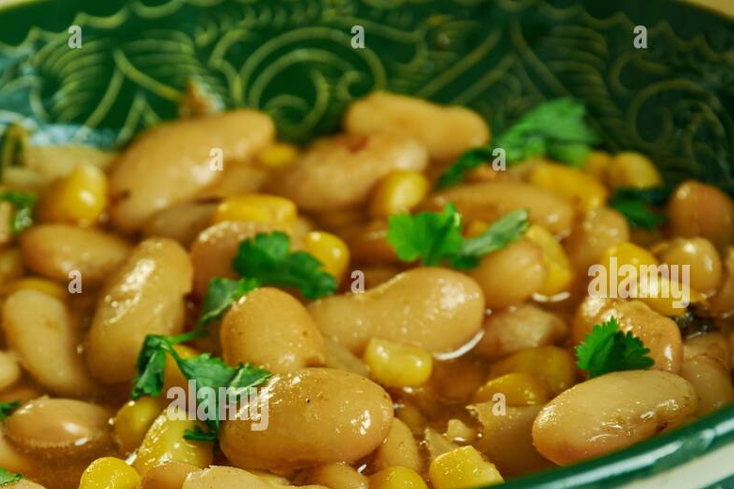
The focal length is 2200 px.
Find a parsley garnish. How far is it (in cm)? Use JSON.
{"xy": [534, 139], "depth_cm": 34.8}
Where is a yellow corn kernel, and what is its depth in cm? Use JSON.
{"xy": [257, 209], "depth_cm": 32.9}
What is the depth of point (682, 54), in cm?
33.6
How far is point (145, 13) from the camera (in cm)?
35.2
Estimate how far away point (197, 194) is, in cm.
34.4
